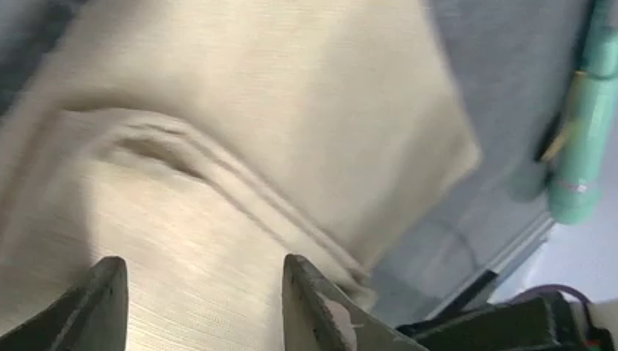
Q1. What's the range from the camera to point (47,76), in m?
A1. 0.14 metres

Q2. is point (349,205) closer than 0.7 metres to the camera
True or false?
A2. true

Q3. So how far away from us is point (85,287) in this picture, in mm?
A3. 114 millimetres

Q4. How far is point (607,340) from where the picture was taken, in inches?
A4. 10 inches

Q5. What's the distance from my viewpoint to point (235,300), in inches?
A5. 9 inches

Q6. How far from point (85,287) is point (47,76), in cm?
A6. 5 centimetres

